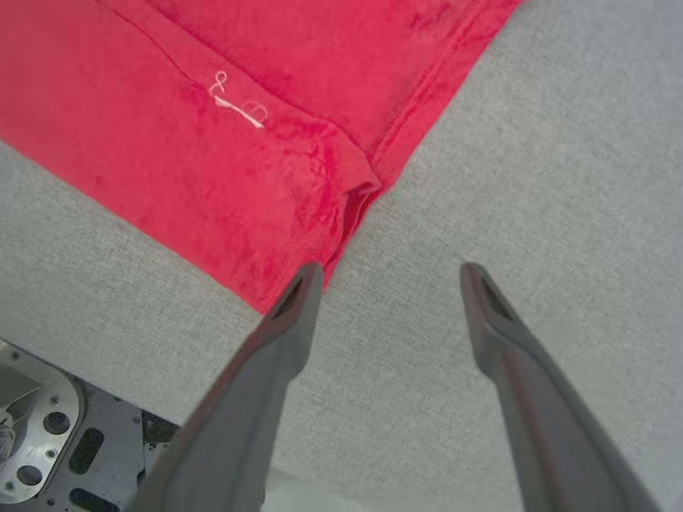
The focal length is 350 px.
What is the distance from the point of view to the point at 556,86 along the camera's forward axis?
17.9 cm

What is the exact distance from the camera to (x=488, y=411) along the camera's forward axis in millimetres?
202

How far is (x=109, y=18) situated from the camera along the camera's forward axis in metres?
0.170

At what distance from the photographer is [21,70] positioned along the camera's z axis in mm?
174

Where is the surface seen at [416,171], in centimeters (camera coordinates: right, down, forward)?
(3.9, -4.4, 18.1)

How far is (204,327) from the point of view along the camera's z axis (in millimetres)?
197

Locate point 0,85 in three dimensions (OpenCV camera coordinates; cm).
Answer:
(-16.1, -8.0, 17.5)

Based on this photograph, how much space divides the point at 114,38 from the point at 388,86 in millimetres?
130

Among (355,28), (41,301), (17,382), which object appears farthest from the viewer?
(17,382)

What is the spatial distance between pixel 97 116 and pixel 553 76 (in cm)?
23.3

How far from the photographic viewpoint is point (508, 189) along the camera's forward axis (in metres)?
0.184

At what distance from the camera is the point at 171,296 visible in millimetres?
194

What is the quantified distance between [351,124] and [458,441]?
19.3 centimetres

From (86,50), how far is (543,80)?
230 mm

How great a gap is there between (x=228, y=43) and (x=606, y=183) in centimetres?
21.6

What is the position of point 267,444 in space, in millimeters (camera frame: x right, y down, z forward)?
(-15, 37, 71)

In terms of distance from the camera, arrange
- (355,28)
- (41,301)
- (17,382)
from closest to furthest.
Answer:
(355,28) < (41,301) < (17,382)

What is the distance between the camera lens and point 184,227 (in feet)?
0.593

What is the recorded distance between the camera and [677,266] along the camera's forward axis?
7.67 inches

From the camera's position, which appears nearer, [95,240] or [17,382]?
[95,240]

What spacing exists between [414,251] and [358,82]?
0.090 meters

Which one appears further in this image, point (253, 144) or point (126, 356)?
point (126, 356)
